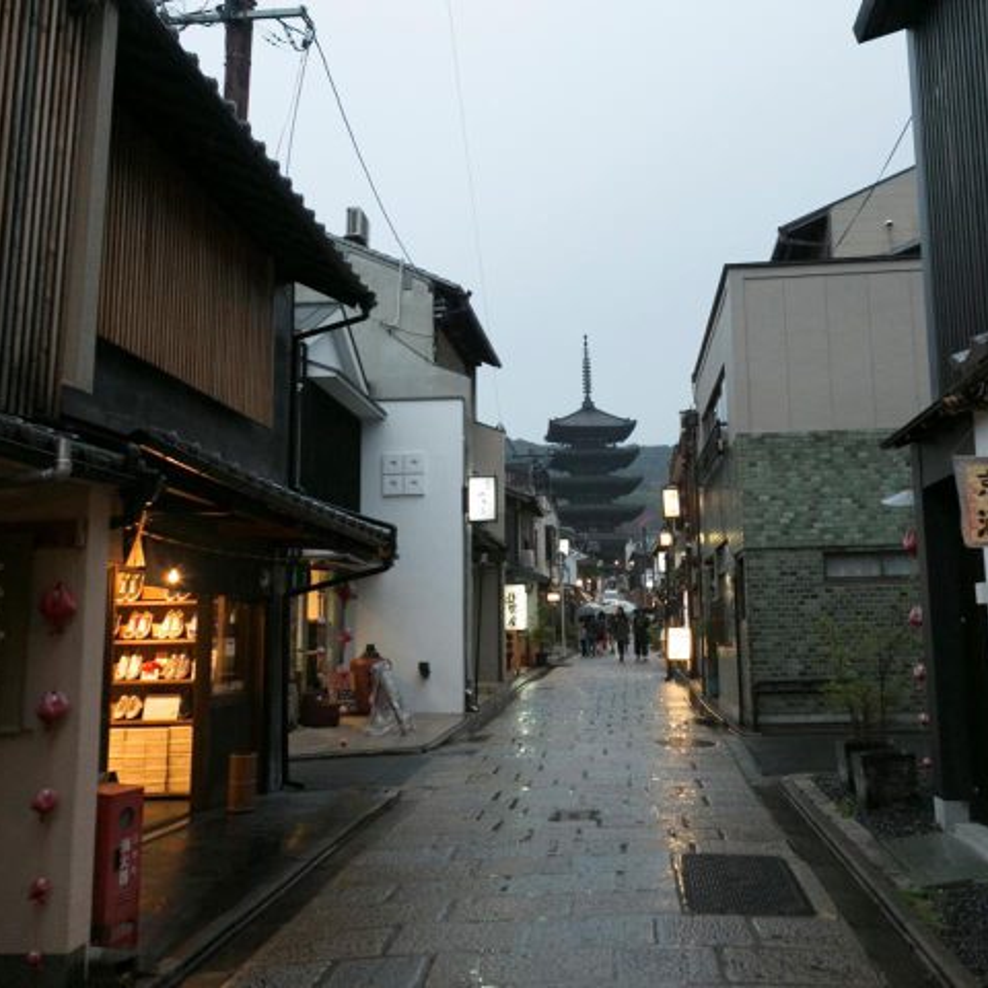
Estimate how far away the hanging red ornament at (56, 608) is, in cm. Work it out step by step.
Endpoints: (58, 581), (58, 634)
Physical span ≈ 32.4 cm
Span in pixels = 634 - 581 = 53 px
Focal length ≈ 1000 px
Distance from the camera = focal length × physical span / span in pixels = 1000 × 32.4 / 53 = 611.3 cm
